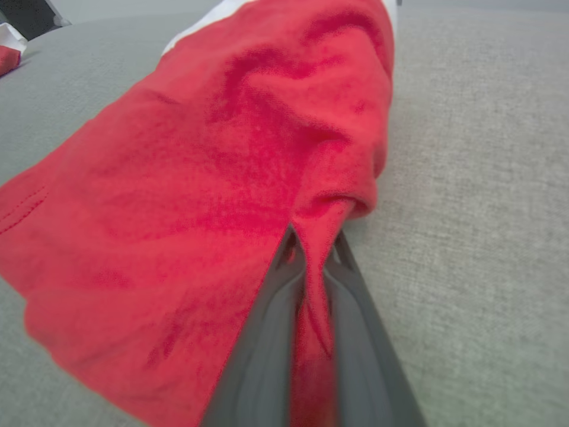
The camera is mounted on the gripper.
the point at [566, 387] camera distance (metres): 0.070
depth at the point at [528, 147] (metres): 0.114
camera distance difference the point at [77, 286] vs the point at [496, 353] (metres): 0.047
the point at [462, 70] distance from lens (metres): 0.155
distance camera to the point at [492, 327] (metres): 0.083
